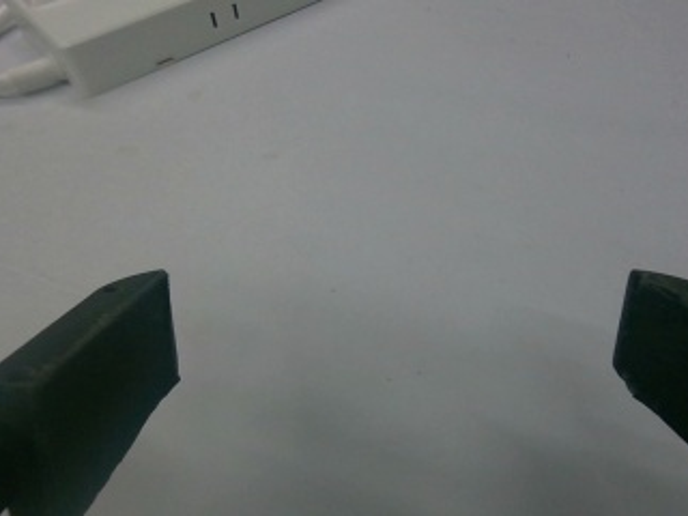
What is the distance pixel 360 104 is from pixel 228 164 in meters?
0.063

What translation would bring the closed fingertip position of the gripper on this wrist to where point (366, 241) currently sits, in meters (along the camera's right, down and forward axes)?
(-0.003, -0.012, 0.042)

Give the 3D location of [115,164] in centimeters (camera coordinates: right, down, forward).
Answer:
(-8.9, -3.6, 18.2)

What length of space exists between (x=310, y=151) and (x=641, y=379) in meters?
0.136

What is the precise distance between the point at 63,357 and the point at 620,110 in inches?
8.46

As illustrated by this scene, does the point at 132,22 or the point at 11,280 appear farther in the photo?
the point at 132,22

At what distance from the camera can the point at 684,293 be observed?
0.076m

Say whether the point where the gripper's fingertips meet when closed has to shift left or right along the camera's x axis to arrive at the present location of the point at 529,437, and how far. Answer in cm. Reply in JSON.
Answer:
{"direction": "right", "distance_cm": 3.6}

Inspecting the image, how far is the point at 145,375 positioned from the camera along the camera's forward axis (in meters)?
0.081

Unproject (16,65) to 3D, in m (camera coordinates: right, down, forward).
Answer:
(-0.161, -0.095, 0.230)

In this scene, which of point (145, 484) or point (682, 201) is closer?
point (145, 484)

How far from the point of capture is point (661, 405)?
81 millimetres

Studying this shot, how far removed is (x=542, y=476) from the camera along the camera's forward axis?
0.108 metres

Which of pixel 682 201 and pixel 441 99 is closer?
pixel 682 201

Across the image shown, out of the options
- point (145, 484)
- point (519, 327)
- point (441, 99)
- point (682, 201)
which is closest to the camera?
point (145, 484)

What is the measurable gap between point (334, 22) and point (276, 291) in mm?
171

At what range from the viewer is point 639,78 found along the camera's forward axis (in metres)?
0.207

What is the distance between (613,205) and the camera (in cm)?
16.0

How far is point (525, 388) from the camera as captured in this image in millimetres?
122

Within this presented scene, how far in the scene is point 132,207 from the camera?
0.168 metres

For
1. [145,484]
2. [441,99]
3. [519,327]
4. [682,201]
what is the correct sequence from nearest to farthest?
[145,484] → [519,327] → [682,201] → [441,99]

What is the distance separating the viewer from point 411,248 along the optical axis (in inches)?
5.97

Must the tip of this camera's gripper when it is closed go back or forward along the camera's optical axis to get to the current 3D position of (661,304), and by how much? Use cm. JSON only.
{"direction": "back", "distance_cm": 3.4}

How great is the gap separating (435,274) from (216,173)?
91mm

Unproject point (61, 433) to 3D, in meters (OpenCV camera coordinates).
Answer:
(-0.038, 0.023, 0.063)

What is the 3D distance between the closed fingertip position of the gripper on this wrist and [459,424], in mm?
40

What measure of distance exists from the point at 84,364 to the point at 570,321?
0.400 ft
